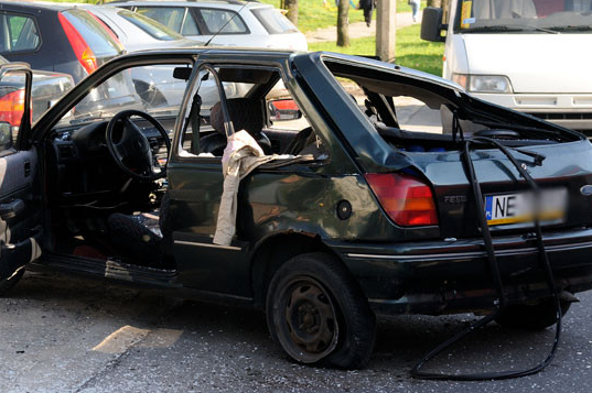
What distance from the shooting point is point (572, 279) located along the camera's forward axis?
17.7 feet

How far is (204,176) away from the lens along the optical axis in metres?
5.57

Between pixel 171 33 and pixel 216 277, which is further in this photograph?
pixel 171 33

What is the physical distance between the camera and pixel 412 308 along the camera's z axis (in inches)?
197

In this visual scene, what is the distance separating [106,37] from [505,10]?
3993 mm

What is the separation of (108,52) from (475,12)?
3638mm

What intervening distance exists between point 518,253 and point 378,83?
1.42 m

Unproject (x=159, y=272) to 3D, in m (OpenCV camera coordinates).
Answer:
(-0.73, 0.41, 5.92)

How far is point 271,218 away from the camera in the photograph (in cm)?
531

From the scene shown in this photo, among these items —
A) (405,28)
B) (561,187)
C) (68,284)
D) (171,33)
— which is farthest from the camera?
(405,28)

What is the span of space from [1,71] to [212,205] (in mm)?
1505

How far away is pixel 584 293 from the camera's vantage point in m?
6.76

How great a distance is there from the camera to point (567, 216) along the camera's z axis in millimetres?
5375

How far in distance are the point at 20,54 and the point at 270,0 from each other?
3758 cm

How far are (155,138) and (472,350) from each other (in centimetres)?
255

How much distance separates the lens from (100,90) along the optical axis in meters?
8.34

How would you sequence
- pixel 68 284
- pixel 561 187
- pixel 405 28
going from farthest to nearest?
pixel 405 28, pixel 68 284, pixel 561 187

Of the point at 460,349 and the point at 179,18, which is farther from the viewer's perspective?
the point at 179,18

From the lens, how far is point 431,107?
20.7ft

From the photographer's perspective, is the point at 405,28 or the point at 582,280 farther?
the point at 405,28

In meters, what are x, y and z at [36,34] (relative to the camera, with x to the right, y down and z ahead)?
(-2.61, -1.63, 11.13)

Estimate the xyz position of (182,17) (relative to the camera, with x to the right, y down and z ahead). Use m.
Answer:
(-1.57, -2.49, 15.38)

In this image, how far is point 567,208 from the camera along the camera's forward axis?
17.6 feet
